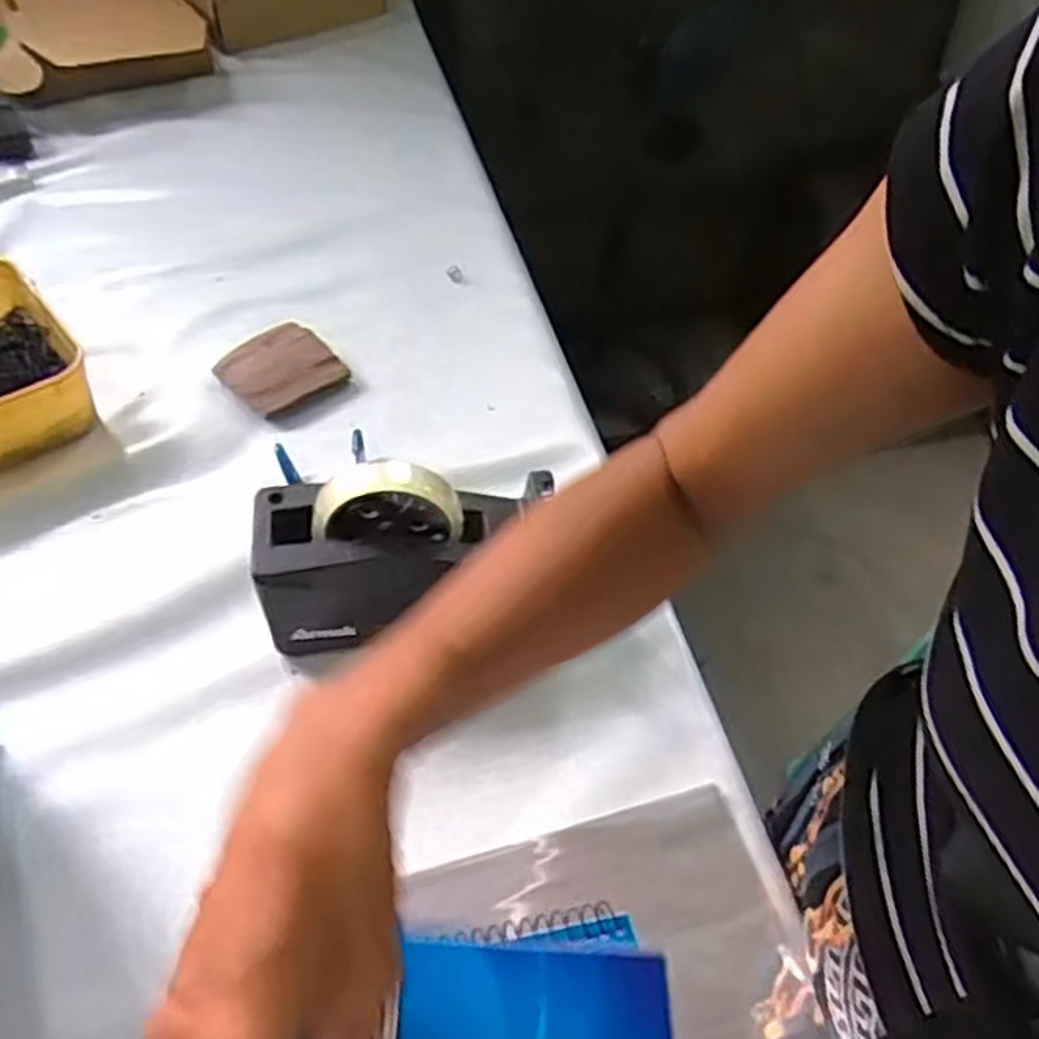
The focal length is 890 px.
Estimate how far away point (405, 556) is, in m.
0.556
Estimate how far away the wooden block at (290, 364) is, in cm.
78.0
